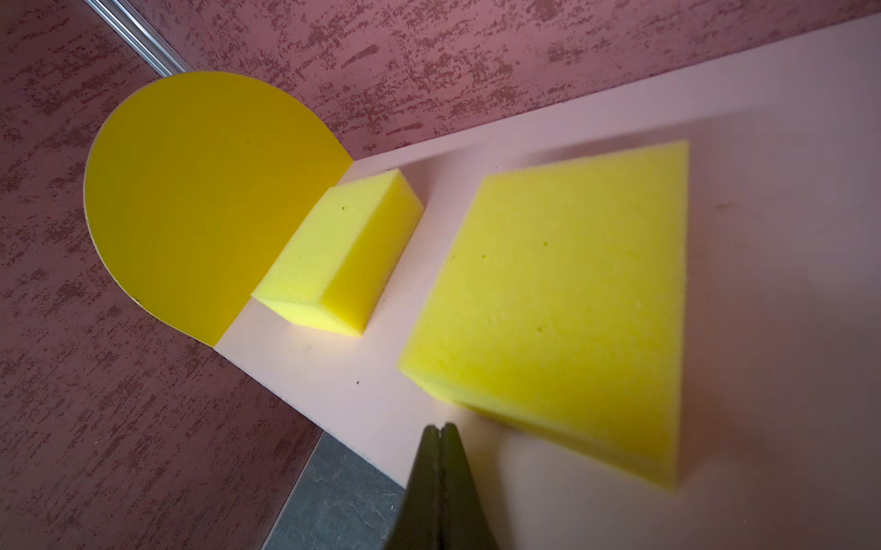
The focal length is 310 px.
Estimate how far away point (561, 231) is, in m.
0.099
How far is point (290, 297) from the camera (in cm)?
15.3
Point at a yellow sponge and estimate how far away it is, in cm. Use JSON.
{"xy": [546, 338], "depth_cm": 8.2}
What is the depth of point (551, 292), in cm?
8.9
